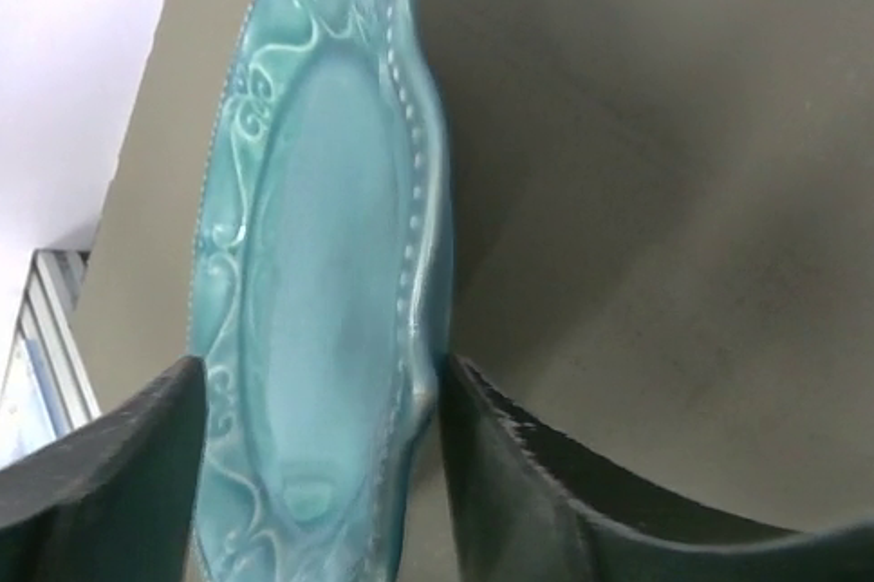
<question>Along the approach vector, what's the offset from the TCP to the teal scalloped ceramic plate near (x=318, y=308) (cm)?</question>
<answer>It's 4.2 cm.</answer>
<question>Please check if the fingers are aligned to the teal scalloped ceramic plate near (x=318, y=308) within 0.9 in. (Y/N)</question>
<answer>N</answer>
